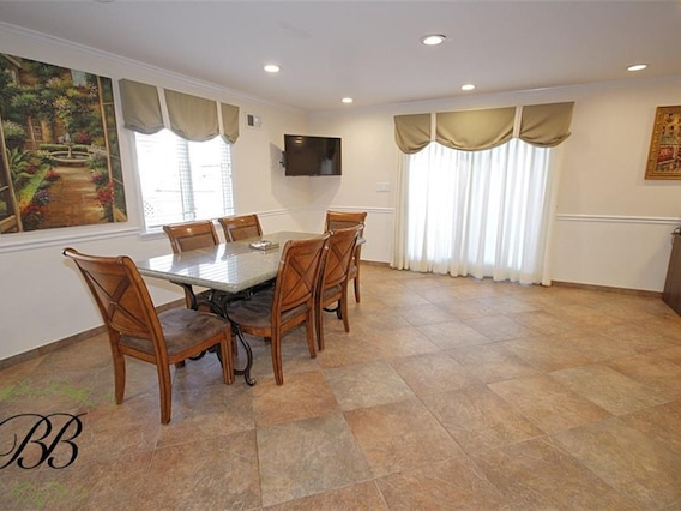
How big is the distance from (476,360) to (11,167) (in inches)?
141

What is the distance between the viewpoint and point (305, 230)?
18.5 feet

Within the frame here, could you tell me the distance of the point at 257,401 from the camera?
207cm

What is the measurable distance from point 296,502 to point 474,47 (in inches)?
124

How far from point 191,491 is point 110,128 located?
2843 millimetres

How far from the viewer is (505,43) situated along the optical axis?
2.58 meters

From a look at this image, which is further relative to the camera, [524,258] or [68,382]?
[524,258]

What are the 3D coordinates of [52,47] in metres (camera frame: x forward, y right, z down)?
(2.49, -2.12, -1.53)

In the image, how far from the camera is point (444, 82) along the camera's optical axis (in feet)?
11.9

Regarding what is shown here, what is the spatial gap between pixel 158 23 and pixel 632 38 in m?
3.33

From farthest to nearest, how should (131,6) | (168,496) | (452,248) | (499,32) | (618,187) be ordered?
(452,248), (618,187), (499,32), (131,6), (168,496)

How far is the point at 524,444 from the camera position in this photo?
1738 mm

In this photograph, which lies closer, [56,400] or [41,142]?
[56,400]

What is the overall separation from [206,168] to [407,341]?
288 cm

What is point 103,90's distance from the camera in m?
2.82

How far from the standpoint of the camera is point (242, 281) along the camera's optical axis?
1882 millimetres

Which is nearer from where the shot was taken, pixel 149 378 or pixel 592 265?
pixel 149 378

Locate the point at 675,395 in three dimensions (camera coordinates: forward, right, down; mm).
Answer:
(2128, 2076, 865)

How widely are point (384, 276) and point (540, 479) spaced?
3.31 meters

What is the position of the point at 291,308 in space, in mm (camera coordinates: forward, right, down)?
(2295, -327, 359)

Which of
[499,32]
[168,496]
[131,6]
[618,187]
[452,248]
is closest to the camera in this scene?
[168,496]

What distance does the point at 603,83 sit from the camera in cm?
367

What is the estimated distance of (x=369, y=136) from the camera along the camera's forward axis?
4995mm
